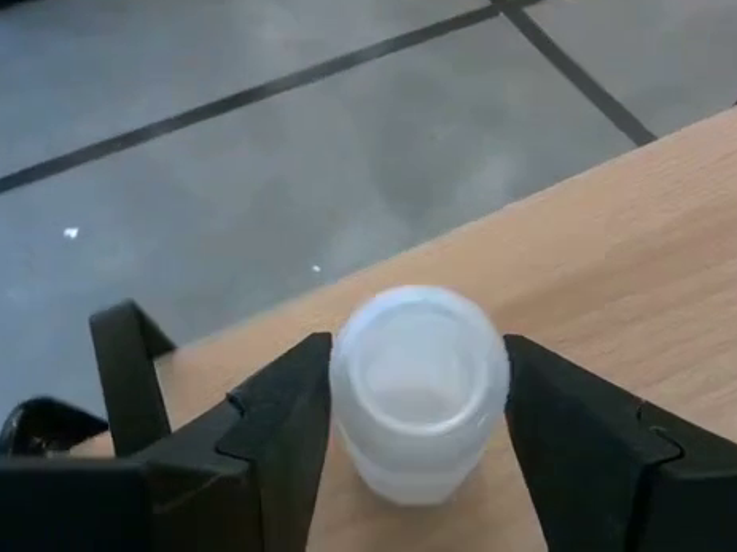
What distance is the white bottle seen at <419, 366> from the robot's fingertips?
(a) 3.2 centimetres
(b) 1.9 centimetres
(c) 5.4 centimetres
(b)
